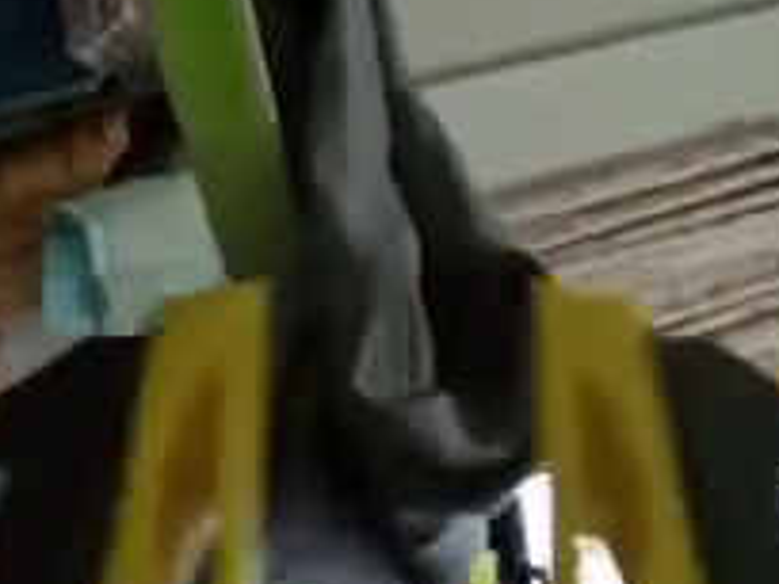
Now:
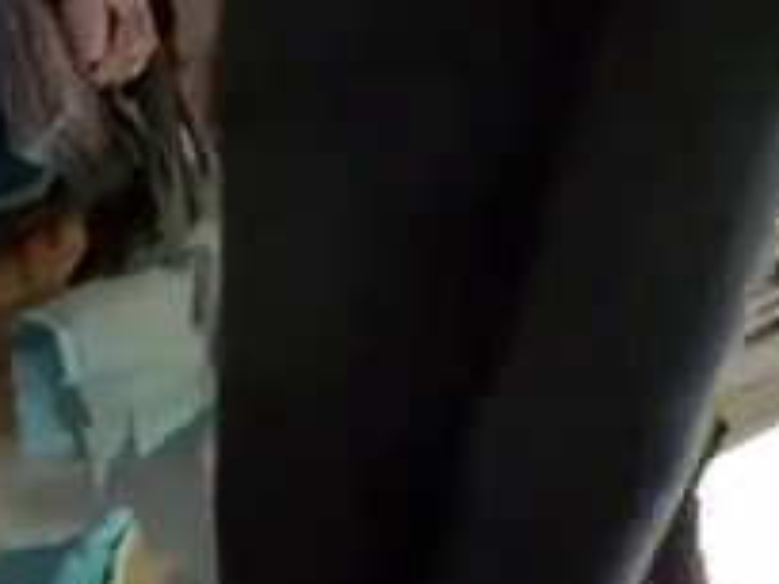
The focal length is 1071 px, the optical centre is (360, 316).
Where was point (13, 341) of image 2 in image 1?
[47, 227]
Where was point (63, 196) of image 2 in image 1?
[111, 94]
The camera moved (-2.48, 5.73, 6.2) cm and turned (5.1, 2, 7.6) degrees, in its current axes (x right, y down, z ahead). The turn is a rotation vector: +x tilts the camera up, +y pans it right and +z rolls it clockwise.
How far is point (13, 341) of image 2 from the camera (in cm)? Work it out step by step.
Same point in image 1: (47, 227)
Lens distortion: too large to triangulate
Depth by eye: about 204.0 cm
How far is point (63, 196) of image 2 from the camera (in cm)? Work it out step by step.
Same point in image 1: (111, 94)
Lens distortion: too large to triangulate
Depth by eye: about 220.5 cm
